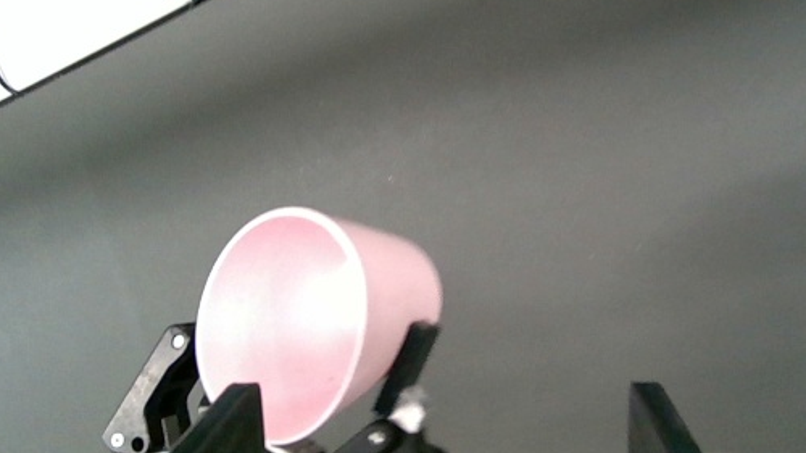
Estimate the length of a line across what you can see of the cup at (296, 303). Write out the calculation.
Physical size ~ 7.8 cm
Endpoints: (231, 238), (375, 382)
Size in the image = sqrt((375 - 231)**2 + (382 - 238)**2) = 204 px
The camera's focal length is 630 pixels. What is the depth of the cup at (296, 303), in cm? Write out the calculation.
Depth = focal length * physical size / size in the image = 630 * 7.8 / 204 = 24.1 cm
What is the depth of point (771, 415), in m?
0.531
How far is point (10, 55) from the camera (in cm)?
77.2
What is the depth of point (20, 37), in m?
0.764
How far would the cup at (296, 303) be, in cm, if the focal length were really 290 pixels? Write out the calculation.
Depth = focal length * physical size / size in the image = 290 * 7.8 / 204 = 11.1 cm
